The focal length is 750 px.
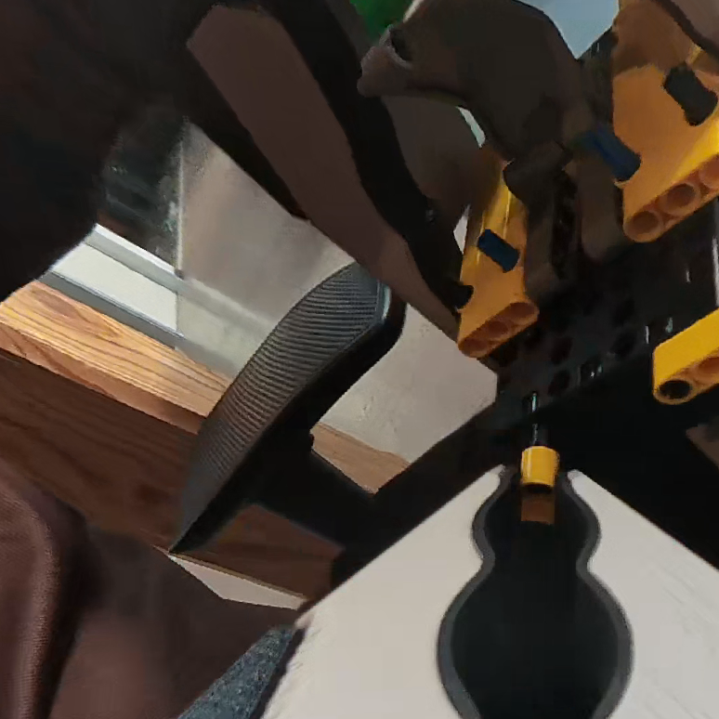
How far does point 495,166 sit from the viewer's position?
19.4cm

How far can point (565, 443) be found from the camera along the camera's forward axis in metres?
0.15

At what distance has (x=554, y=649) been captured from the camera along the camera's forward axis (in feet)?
0.74

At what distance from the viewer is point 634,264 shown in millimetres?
142

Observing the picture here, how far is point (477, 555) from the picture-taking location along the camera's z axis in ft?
0.34

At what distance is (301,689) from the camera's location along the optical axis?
0.08 metres

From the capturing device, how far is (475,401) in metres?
1.59

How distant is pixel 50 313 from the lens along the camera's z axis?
90.3cm

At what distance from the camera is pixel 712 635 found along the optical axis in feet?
0.26
